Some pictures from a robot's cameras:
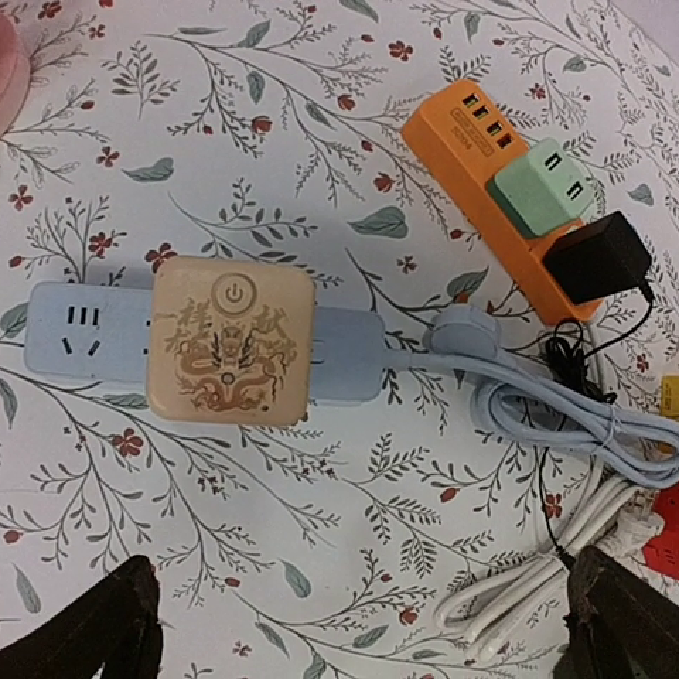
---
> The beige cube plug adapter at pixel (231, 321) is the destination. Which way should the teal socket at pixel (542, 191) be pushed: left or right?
left
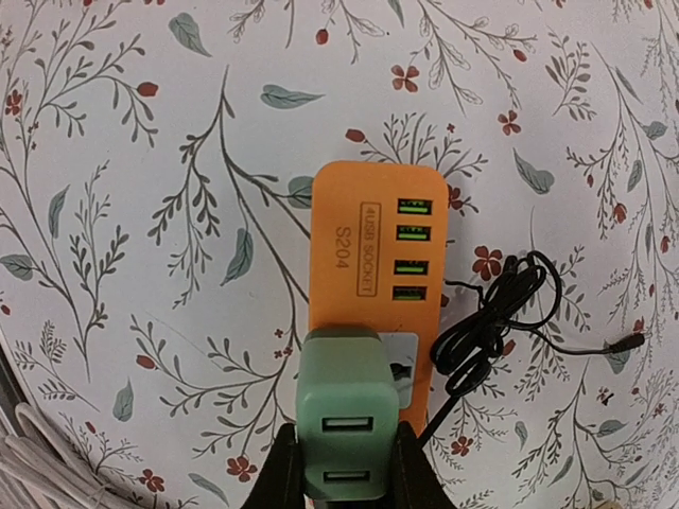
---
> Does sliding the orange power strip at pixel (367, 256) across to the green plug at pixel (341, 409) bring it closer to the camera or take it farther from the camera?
closer
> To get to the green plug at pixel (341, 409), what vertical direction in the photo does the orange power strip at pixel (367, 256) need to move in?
down
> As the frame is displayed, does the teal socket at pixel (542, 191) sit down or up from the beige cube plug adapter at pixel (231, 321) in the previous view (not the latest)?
up
